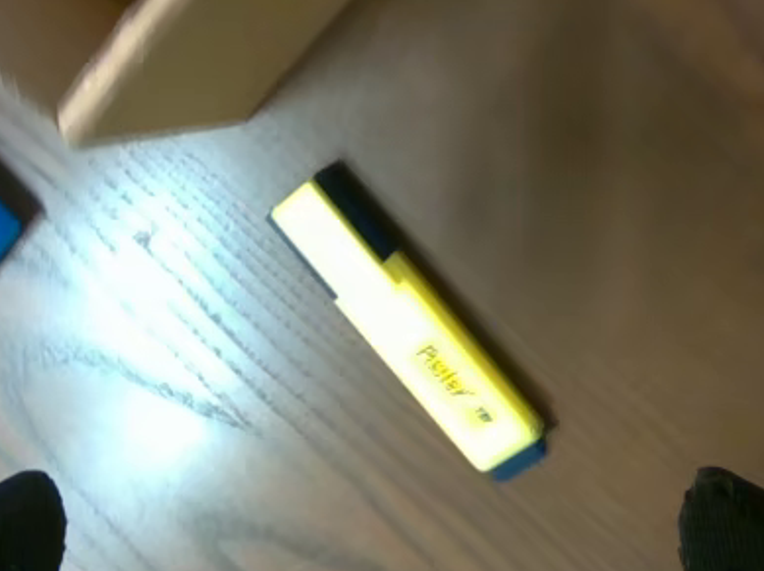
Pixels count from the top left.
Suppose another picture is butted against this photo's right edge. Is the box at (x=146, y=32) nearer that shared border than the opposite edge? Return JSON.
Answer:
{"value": "no"}
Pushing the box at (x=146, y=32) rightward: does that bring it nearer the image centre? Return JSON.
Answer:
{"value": "yes"}
